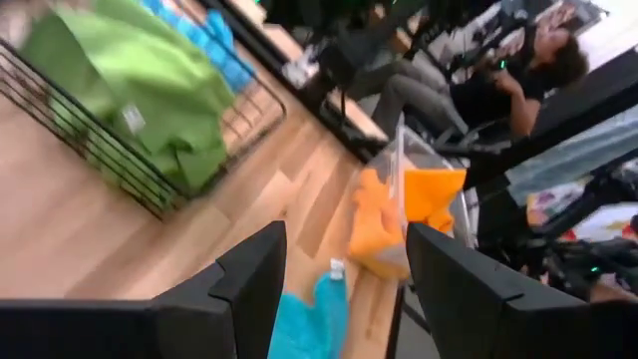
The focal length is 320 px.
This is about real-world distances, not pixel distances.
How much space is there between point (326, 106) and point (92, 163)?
0.493 m

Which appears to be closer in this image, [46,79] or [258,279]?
[258,279]

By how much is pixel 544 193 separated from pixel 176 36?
3.245m

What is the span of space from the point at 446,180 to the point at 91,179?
1.687 ft

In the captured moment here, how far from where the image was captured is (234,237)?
17.84 inches

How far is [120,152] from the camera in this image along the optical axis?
34.7 cm

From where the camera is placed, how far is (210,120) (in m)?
0.397

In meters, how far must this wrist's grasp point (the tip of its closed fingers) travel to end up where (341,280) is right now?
0.400

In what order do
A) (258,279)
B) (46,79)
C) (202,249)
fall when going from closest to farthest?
(258,279), (46,79), (202,249)

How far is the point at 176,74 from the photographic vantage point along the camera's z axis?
0.354 meters

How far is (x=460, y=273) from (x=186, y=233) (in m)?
0.398

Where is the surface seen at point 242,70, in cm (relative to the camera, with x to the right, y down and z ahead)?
(-15.0, -21.4, 61.6)

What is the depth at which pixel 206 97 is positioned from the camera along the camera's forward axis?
376mm

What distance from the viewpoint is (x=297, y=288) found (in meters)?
0.476

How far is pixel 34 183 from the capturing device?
0.334 meters

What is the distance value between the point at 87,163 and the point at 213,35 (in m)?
0.340

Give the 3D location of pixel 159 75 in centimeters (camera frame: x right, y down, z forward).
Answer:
(-17.3, -11.5, 34.4)

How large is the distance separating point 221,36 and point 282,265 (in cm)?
61.7

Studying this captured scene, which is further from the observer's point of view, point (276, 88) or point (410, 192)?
point (276, 88)

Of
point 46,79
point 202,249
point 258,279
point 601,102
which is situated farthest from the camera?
point 601,102

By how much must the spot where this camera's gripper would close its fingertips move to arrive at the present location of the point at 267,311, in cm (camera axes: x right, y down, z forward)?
(-2.4, 1.3, -2.9)

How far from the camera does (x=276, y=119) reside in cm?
61.9

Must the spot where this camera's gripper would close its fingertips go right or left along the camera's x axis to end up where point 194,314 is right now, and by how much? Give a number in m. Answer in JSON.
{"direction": "left", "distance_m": 0.027}

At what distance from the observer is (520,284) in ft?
0.212

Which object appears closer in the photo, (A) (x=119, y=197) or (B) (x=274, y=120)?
(A) (x=119, y=197)

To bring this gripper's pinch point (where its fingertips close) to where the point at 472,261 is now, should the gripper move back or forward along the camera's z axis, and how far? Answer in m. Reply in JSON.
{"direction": "back", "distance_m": 0.034}

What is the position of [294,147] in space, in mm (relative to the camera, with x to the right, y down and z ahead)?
(-52, -69, 632)
